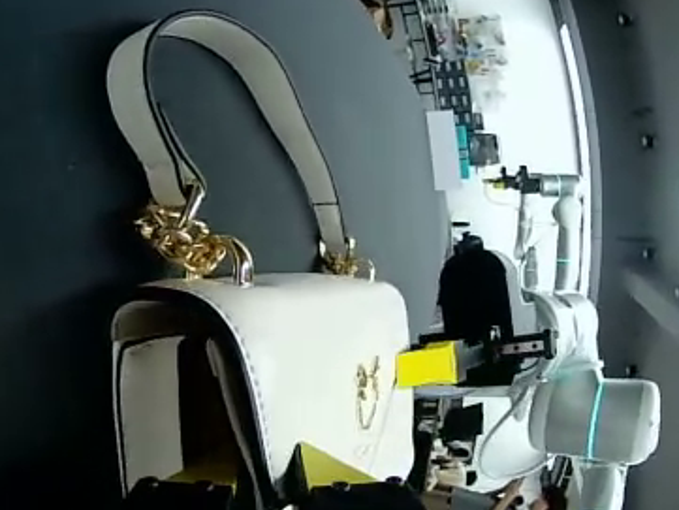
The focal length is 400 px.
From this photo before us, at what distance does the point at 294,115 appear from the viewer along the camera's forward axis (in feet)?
0.665

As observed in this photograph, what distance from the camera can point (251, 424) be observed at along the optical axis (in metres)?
0.091

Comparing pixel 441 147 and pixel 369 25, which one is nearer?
pixel 369 25

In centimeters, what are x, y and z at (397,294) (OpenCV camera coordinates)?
(3.9, 2.6, 26.5)

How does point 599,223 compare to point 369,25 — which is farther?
point 599,223

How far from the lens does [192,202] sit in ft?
0.386

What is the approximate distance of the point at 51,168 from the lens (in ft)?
0.278

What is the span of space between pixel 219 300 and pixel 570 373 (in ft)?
1.429

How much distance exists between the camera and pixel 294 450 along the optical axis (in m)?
0.104

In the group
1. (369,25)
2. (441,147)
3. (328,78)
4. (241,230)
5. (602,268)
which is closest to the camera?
(241,230)

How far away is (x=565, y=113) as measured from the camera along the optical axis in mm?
4229

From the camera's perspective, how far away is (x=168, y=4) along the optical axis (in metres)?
0.130

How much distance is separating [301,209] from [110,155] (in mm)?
147

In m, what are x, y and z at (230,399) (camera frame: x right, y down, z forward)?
(-0.026, 0.036, 0.091)

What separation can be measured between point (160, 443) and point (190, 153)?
0.348 ft

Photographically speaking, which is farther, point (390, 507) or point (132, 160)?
point (132, 160)

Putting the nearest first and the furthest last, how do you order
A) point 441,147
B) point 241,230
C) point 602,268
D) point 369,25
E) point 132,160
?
point 132,160 → point 241,230 → point 369,25 → point 441,147 → point 602,268

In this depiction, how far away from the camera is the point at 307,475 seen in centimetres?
8.7

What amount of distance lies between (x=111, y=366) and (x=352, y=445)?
0.105 meters

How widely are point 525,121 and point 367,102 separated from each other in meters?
4.816

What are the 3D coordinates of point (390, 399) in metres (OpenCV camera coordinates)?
(0.031, 0.081, 0.215)

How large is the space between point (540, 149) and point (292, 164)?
508.2 cm

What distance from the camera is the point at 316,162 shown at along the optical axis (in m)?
0.228
